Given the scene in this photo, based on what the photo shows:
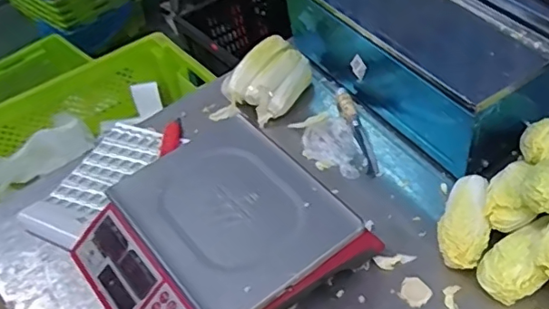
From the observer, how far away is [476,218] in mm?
673

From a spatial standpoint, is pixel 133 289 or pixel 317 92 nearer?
pixel 133 289

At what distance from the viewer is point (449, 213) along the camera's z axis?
0.71 meters

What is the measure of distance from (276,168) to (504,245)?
0.33 meters

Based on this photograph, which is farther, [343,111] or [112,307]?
[343,111]

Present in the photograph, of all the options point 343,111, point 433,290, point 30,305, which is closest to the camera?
point 433,290

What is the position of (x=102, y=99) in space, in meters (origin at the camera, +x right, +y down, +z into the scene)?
(-0.378, -0.121, 1.348)

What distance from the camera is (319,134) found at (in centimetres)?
91.5

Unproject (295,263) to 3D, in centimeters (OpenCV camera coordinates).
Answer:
(2.7, 13.0, 63.8)

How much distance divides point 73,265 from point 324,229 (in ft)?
1.20

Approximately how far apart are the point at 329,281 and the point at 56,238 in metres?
0.40

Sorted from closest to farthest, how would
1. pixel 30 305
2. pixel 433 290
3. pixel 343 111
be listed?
1. pixel 433 290
2. pixel 30 305
3. pixel 343 111

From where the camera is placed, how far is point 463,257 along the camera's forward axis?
65.5cm

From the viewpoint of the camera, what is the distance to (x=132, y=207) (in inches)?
29.08

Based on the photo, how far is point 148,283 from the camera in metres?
0.70

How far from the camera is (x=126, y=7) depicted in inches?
93.01

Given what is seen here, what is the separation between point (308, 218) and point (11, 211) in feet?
1.52

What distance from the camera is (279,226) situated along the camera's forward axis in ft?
2.24

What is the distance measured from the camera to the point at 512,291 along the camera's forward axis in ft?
2.04

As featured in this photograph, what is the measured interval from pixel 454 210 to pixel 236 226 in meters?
0.29

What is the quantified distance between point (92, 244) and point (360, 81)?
0.50 m

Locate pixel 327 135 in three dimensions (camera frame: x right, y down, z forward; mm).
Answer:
(92, -31, 911)

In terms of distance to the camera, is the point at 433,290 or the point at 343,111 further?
the point at 343,111
